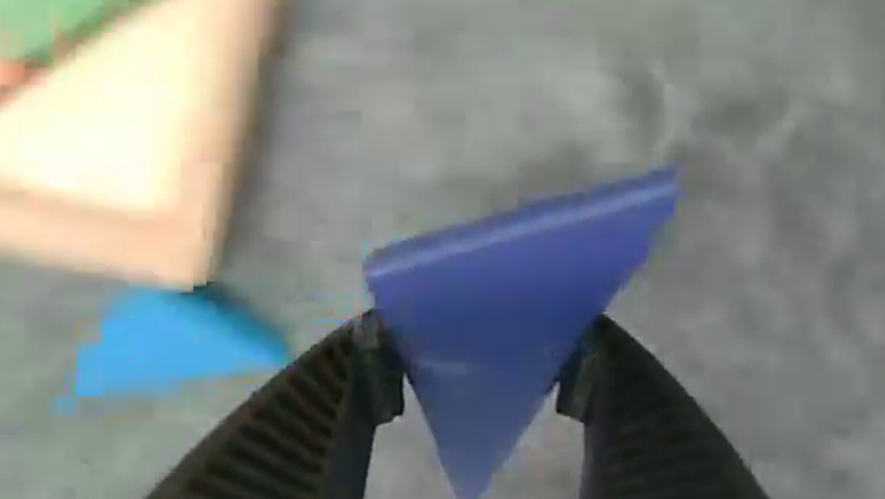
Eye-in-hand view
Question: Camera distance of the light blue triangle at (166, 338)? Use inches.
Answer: 6.1

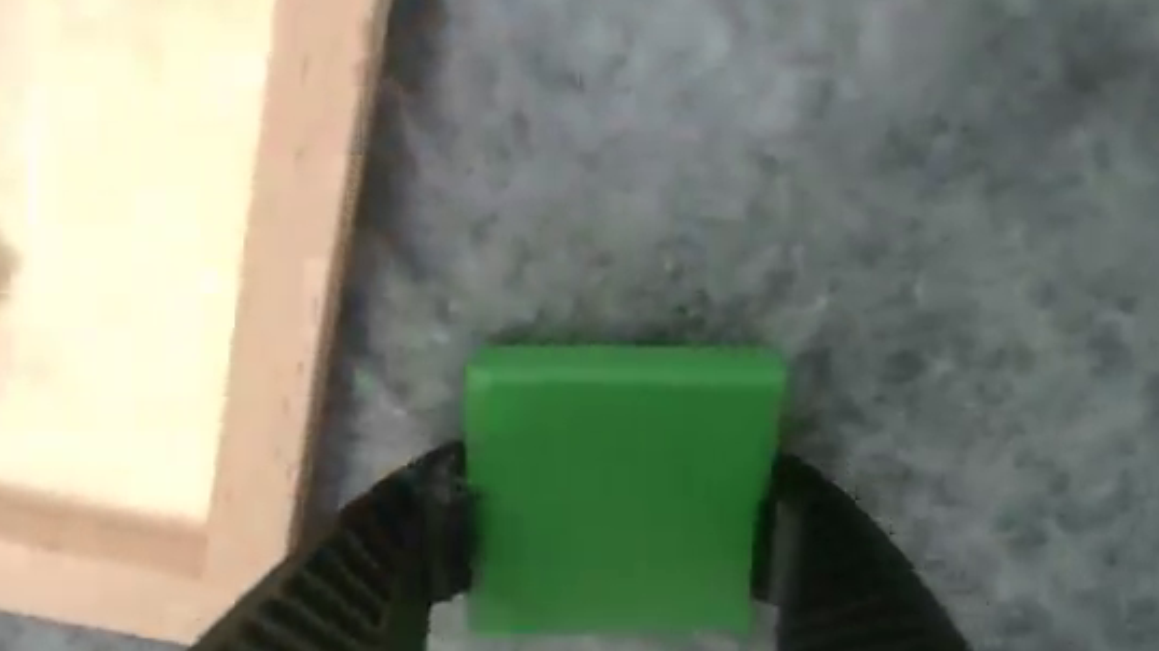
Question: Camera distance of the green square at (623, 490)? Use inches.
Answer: 4.2

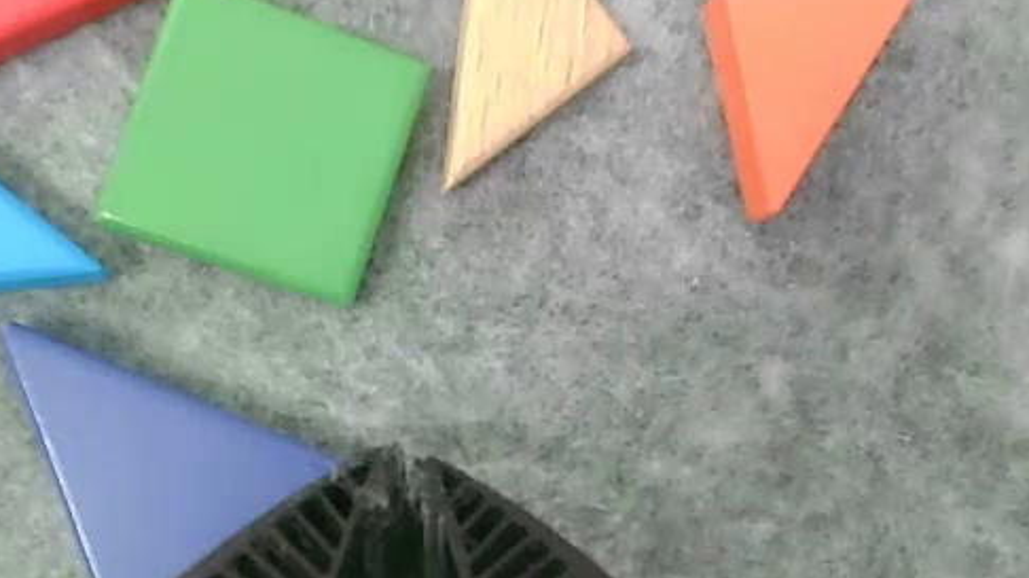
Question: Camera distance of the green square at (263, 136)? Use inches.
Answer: 5.0

